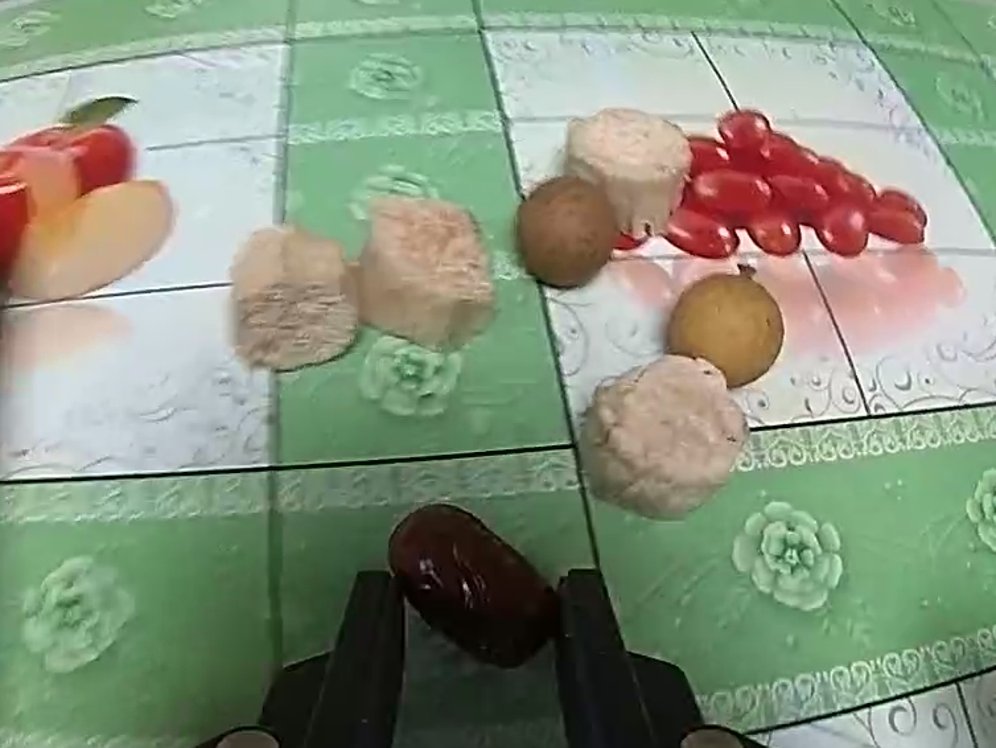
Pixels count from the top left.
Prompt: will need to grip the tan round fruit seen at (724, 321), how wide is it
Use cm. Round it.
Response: 2

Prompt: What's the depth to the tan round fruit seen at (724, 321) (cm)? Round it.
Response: 15

